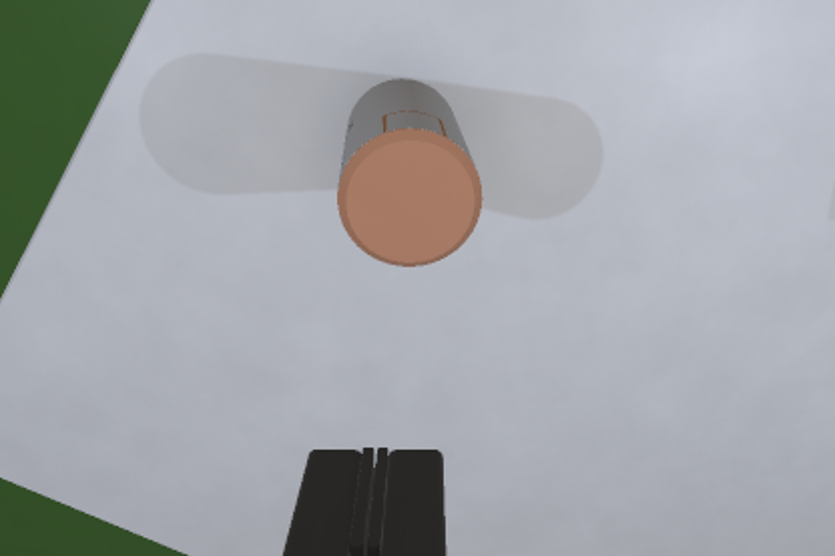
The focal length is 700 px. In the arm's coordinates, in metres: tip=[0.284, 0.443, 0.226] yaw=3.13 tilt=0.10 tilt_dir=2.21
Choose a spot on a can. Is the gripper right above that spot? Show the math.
Can: pixel (406, 175)
Going straight down, the gripper lands at: (377, 175)
Gap right in the picture ≈ 0.013 m
Gap up in the picture ≈ 0.000 m
Picture right, in the arm's axes = (cos(yaw), sin(yaw)) = (cos(3.13), sin(3.13)) = (-1.000, 0.012)
Picture up, in the arm's axes = (-sin(yaw), cos(yaw)) = (-0.012, -1.000)
Move = gap right × picture right + gap up × picture up = 0.013 × (-1.000, 0.012) + 0.000 × (-0.012, -1.000) = (-0.013, 0.000) m
New position = tip + move = (0.284, 0.443) + (-0.013, 0.000) = (0.271, 0.443) m
Length of the move = √((-0.013)² + 0.000²) = 0.013 m
Lined up (within 0.02 m)? 0.013 < 0.02, so yes
